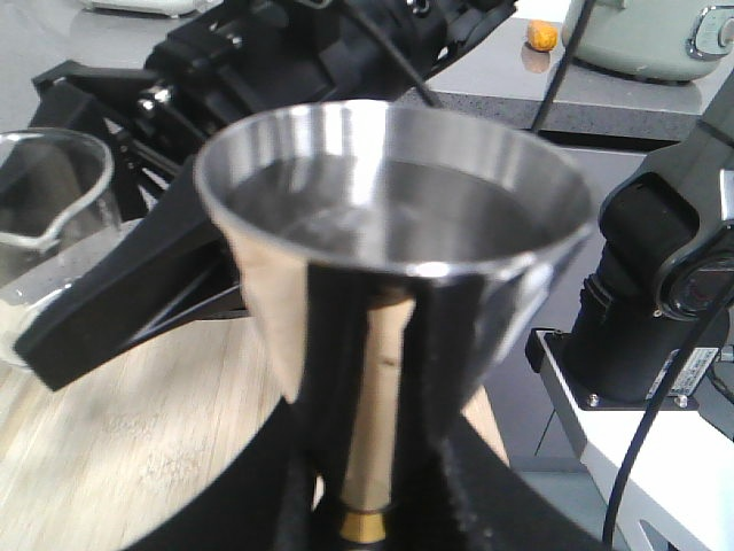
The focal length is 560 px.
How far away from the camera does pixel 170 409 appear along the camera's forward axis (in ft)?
0.763

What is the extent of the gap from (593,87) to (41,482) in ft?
2.723

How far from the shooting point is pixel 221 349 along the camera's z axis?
26.4 centimetres

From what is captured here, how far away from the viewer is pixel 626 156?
0.800m

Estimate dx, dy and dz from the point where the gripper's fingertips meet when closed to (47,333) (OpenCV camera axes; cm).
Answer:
(-8.2, -1.2, 3.1)

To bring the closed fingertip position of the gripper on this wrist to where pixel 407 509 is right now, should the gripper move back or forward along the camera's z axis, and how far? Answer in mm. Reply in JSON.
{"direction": "back", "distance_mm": 28}

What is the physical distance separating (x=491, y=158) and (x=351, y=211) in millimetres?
23

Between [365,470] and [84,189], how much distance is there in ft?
0.450

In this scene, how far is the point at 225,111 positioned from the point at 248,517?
14.3 centimetres

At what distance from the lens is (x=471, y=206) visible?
0.297 feet

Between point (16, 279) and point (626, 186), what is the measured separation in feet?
1.222

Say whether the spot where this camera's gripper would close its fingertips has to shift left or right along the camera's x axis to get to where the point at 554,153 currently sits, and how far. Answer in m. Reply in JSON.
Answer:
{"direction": "right", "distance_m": 0.027}

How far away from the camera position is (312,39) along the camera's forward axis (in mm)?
204

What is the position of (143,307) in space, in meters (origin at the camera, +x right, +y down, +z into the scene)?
(-0.067, 0.016, 0.170)

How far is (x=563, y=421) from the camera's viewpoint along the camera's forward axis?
434mm

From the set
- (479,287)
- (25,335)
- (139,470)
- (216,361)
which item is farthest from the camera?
(216,361)

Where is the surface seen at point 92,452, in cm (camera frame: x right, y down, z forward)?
(-10.2, 7.4, 21.2)

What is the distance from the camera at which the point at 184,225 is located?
0.161 meters

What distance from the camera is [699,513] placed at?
366 millimetres

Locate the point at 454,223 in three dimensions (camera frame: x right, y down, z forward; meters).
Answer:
(0.014, -0.005, 0.093)

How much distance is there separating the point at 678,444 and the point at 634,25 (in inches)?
25.34

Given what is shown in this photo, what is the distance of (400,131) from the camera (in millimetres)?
87

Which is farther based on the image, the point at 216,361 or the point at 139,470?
the point at 216,361

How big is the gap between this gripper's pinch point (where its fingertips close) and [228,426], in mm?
130

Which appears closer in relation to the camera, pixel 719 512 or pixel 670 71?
pixel 719 512

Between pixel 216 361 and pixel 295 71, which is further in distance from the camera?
pixel 216 361

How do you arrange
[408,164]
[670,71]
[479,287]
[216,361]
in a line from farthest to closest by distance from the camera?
[670,71] → [216,361] → [408,164] → [479,287]
